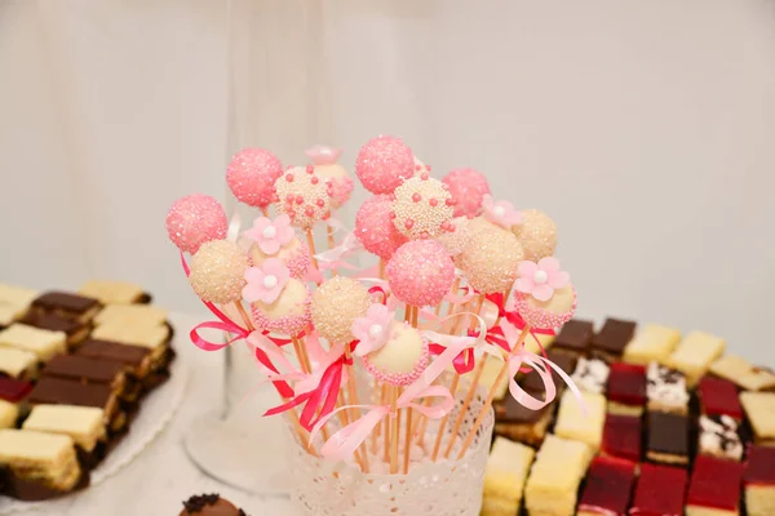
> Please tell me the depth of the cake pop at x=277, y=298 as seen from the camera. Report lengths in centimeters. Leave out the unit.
66.4
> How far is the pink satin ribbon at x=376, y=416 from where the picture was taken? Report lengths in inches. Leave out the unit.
26.7
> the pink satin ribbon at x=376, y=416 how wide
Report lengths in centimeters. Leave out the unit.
0.9
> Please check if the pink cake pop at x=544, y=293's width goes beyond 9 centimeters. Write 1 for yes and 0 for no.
0
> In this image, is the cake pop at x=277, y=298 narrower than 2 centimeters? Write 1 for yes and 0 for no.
0
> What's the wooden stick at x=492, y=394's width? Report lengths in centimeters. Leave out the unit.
0.4
